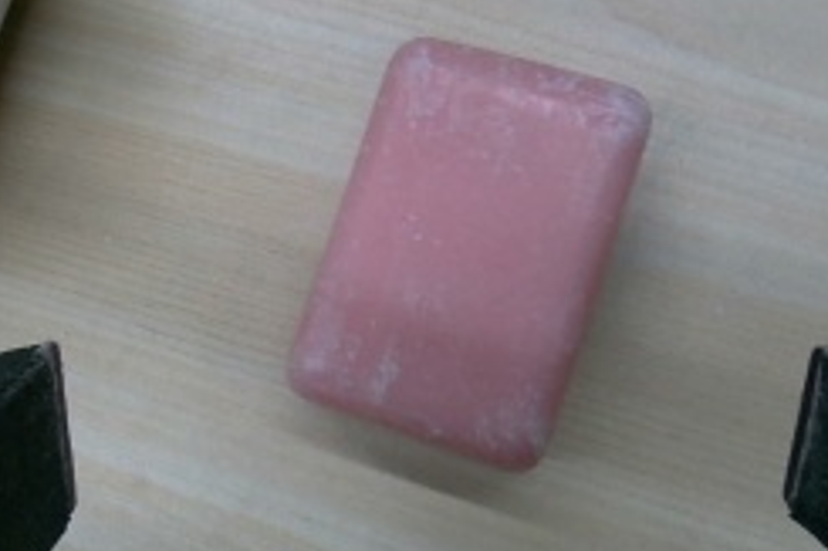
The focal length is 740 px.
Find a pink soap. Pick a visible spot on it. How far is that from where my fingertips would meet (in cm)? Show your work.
Where the fingertips would meet: at (418, 363), depth: about 11.2 cm
Pink soap: at (468, 248), depth: about 13.7 cm
Ahead = object depth - fingertip depth = 13.7 - 11.2 = 2.5 cm
Right of the fingertips: about 1.1 cm
Down from the fingertips: about -2.0 cm
Straight-line distance = sqrt(ahead^2 + right^2 + down^2) = sqrt(2.5^2 + 1.1^2 + (-2.0)^2) = 3.4 cm
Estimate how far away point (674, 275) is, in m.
0.159
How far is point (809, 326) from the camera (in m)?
0.153
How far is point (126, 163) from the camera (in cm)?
18.4
